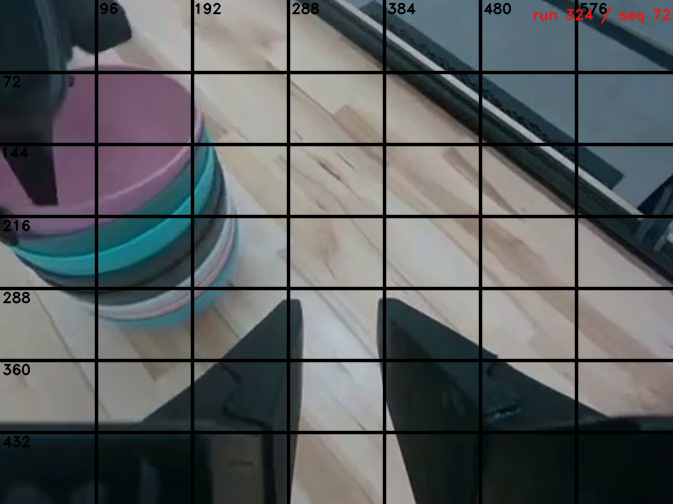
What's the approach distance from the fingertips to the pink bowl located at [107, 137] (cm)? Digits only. 26.4
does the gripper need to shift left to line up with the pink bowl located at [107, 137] yep
